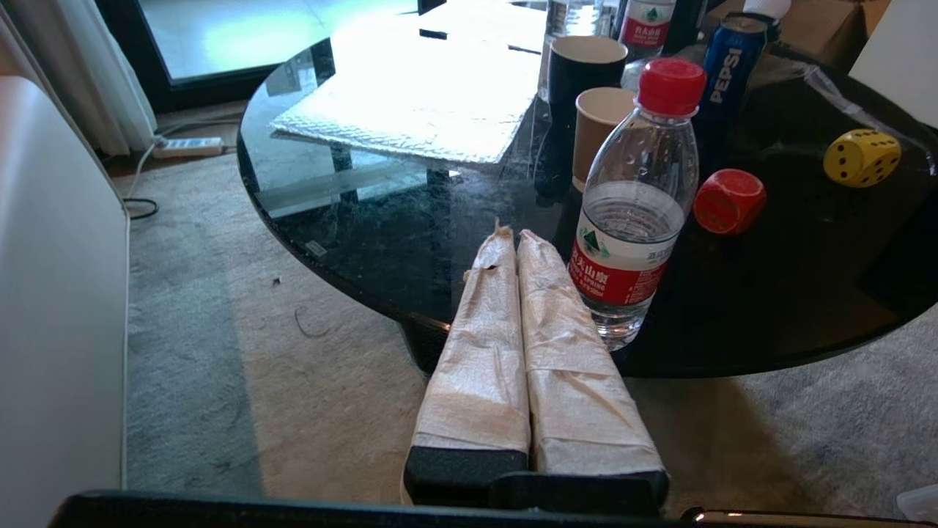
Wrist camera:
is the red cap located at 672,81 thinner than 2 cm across Nope.
